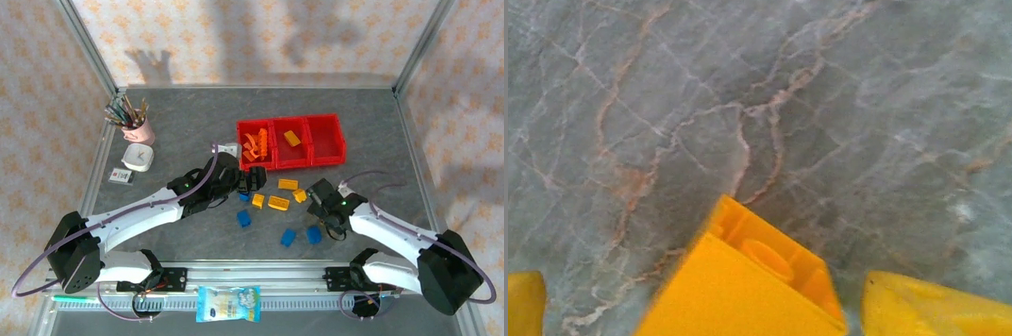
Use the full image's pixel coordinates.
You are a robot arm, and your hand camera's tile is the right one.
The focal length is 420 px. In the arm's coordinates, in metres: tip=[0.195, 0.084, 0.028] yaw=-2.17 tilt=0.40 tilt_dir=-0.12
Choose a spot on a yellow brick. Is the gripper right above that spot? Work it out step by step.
Yellow brick: pixel (724, 321)
Going straight down, the gripper lands at: (704, 292)
Offset right in the picture ≈ 0.007 m
Offset up in the picture ≈ 0.001 m
Picture right, in the arm's axes = (cos(yaw), sin(yaw)) = (cos(-2.17), sin(-2.17)) = (-0.564, -0.826)
Picture up, in the arm's axes = (-sin(yaw), cos(yaw)) = (0.826, -0.564)
Move = offset right × picture right + offset up × picture up = 0.007 × (-0.564, -0.826) + 0.001 × (0.826, -0.564) = (-0.003, -0.006) m
Goal = tip + move = (0.195, 0.084) + (-0.003, -0.006) = (0.192, 0.078) m
Length of the move = √((-0.003)² + (-0.006)²) = 0.007 m
Lined up (within 0.02 m)? 0.007 < 0.02, so yes
